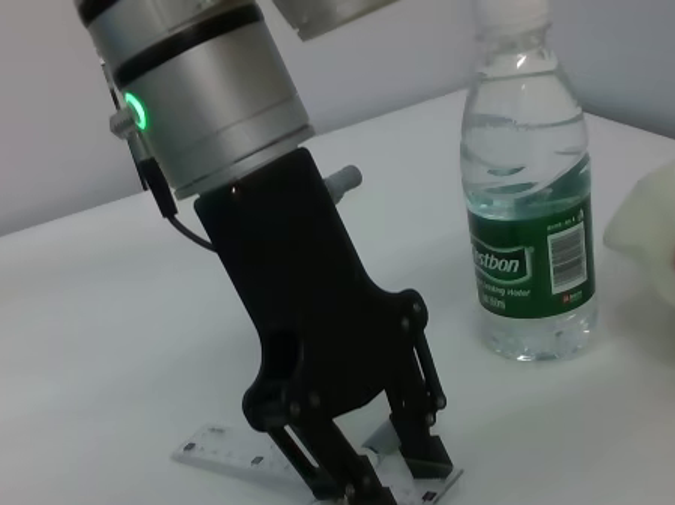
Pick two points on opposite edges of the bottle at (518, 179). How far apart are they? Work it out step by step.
Physical span ~ 5.8 cm
Edges: (462, 183), (590, 176)
Span in the image = sqrt((590 - 462)**2 + (183 - 176)**2) = 128 px
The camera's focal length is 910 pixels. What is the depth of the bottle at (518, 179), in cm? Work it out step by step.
Distance from the camera = focal length * physical span / span in the image = 910 * 5.8 / 128 = 41.2 cm
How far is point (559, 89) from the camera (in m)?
0.404
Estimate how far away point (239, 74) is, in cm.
30.2
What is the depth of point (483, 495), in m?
0.389
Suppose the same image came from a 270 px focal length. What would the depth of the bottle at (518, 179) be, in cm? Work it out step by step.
Distance from the camera = focal length * physical span / span in the image = 270 * 5.8 / 128 = 12.2 cm
